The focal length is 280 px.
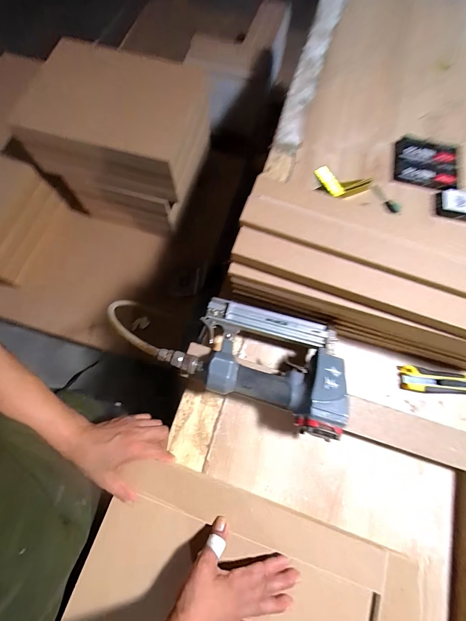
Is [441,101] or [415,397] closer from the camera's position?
[415,397]

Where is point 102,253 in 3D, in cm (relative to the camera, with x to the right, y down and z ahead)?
(-69.4, -30.6, 146.8)

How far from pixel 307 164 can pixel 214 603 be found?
2.367 feet

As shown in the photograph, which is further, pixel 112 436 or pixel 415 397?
pixel 415 397

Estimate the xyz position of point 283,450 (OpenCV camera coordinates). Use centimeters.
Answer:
(7.6, 21.3, 43.6)

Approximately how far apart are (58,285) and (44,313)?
0.196 metres

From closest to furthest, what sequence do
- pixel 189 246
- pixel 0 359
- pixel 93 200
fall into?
pixel 0 359, pixel 93 200, pixel 189 246

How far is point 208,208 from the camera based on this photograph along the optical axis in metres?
1.421

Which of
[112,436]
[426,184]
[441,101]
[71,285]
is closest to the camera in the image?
[112,436]

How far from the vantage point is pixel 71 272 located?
1.545 m

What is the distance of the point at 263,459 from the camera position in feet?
1.422

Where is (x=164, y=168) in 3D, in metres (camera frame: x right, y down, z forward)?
(-0.214, -0.444, 0.856)

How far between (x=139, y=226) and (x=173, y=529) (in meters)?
1.177

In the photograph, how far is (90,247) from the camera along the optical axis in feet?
4.781

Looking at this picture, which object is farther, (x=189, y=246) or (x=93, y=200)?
(x=189, y=246)

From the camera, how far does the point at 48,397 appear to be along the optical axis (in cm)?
36.5

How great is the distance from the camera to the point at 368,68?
67.2 cm

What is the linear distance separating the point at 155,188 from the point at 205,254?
0.433 meters

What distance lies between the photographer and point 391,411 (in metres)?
0.434

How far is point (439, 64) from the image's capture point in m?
0.690

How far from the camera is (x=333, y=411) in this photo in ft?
1.197

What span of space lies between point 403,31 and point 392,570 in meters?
1.103

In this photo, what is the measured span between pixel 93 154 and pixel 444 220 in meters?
0.988
